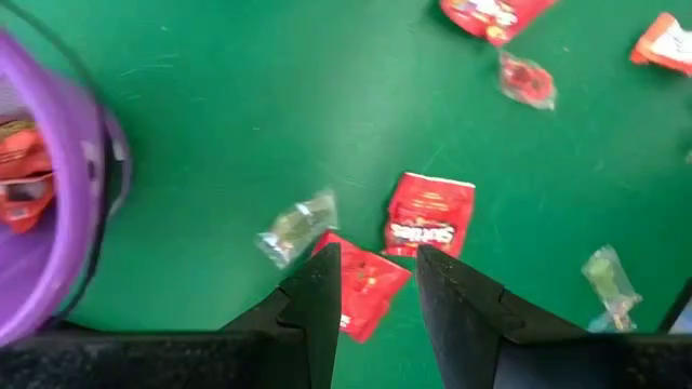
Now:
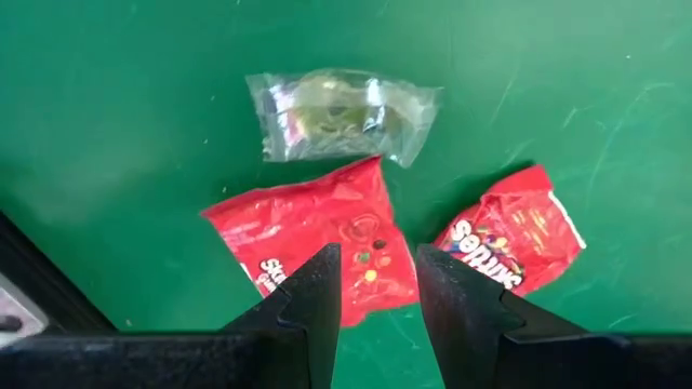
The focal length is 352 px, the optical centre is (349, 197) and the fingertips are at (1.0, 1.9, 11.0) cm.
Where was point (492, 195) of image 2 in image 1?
[395, 203]
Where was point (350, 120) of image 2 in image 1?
[303, 226]
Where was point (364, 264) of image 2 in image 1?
[363, 278]
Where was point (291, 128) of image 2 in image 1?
[282, 248]
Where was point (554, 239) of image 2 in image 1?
[448, 197]
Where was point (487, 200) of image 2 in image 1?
[395, 207]
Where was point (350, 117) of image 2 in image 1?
[302, 225]
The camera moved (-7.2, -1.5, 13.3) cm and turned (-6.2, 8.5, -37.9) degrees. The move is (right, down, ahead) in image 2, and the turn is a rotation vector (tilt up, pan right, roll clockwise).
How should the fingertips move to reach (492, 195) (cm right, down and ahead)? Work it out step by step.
In image 1: (395, 203)
Lens distortion: small
With the camera's turn undone = (395, 203) rotated by (6.2, -8.5, 37.9) degrees = (345, 178)
Disparity in x = 345 − 492 = -147 px
Pixels from centre = 345 − 349 = -4 px
Depth = (focal length × move right − pixels from centre × move ahead) / disparity = (352 × (-7.2) − (-4) × 13.3) / (-147) = (-2534.4 − (-53.2)) / (-147) = -2481.2 / (-147) = 16.9 cm
Right of the camera = (x − centre x) × depth / focal length = (492 − 349) × 16.9 / 352 = 6.9 cm
Down from the camera = (y − centre y) × depth / focal length = (195 − 197) × 16.9 / 352 = -0.1 cm
From the fingertips = (right, down, depth) − fingertips = (6.9, -0.1, 16.9) − (1.0, 1.9, 11.0) = (5.9, -2.0, 5.9) cm
Between the fingers? no
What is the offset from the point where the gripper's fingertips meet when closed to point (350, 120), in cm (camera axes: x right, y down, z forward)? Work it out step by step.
In image 1: (303, 226)
Lens distortion: small
With the camera's turn undone = (303, 226) rotated by (6.2, -8.5, 37.9) degrees = (256, 138)
Disparity in x = 256 − 350 = -94 px
Pixels from centre = 256 − 349 = -93 px
Depth = (focal length × move right − pixels from centre × move ahead) / disparity = (352 × (-7.2) − (-93) × 13.3) / (-94) = (-2534.4 − (-1236.9)) / (-94) = -1297.5 / (-94) = 13.8 cm
Right of the camera = (x − centre x) × depth / focal length = (350 − 349) × 13.8 / 352 = 0.0 cm
Down from the camera = (y − centre y) × depth / focal length = (120 − 197) × 13.8 / 352 = -3.0 cm
From the fingertips = (right, down, depth) − fingertips = (0.0, -3.0, 13.8) − (1.0, 1.9, 11.0) = (-1.0, -4.9, 2.8) cm
Between the fingers? no
